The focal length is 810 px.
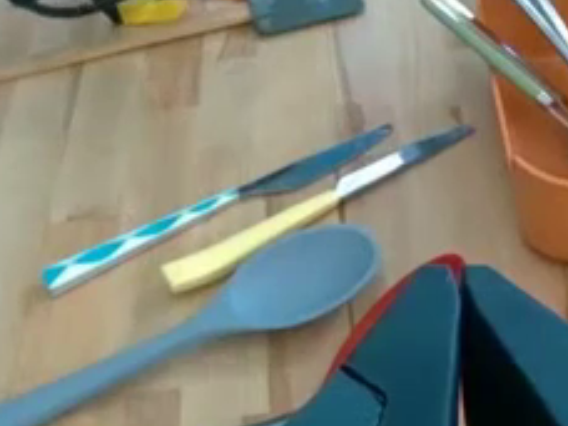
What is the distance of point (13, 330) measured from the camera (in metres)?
0.462

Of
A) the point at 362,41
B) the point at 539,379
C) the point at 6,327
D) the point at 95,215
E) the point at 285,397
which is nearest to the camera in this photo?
the point at 539,379

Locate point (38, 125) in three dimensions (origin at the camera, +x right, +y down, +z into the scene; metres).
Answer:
(-0.163, -0.060, 0.573)

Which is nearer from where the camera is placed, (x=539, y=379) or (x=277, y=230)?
(x=539, y=379)

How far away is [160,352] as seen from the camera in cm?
42.3

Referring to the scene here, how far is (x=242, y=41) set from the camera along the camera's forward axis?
609 mm

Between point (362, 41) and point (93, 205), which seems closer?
point (93, 205)

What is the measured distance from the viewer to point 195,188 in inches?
20.23

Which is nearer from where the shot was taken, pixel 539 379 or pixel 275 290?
pixel 539 379

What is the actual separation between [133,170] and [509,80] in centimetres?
24.2

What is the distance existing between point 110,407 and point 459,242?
8.02 inches

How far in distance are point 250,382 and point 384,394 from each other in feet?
1.169

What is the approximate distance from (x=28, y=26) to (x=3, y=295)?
0.865 feet

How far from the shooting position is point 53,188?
530 millimetres

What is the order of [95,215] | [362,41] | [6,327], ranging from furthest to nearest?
[362,41] > [95,215] > [6,327]

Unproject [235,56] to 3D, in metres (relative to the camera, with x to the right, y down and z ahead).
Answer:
(-0.034, -0.115, 0.598)

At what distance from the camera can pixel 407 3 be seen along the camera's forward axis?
616 millimetres

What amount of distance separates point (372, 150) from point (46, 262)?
8.06 inches

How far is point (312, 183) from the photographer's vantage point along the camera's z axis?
50.4 cm

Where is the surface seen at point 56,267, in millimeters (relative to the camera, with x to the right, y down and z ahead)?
(-125, 30, 476)

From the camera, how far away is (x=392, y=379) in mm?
73

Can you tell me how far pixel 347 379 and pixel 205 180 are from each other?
1.471 ft

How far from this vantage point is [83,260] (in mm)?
477
